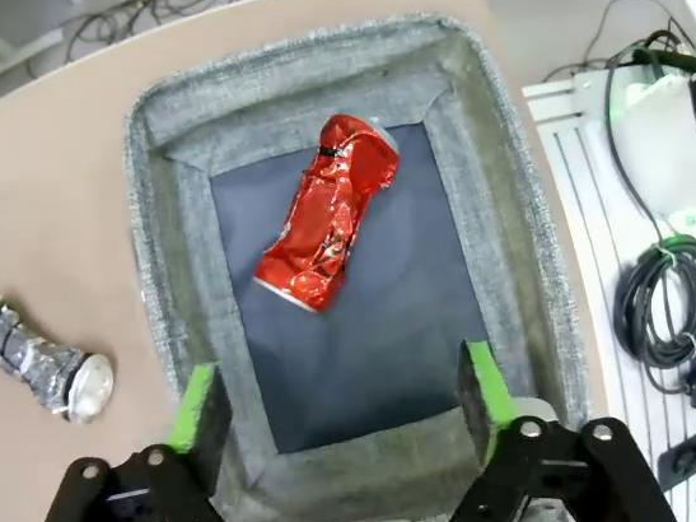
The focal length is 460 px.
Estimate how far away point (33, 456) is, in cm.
31.2
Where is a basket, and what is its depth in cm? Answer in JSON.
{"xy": [154, 227], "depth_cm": 25.7}
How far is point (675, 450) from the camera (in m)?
0.41
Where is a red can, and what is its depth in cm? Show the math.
Pixel: (328, 211)
Edges: (286, 299), (371, 126)
Apparent size = sqrt((371 - 286)**2 + (299 - 126)**2) = 193 px
Real size ~ 11.5 cm
Depth = focal length * real size / apparent size = 460 * 11.5 / 193 = 27.4 cm
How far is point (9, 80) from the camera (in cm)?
130.1
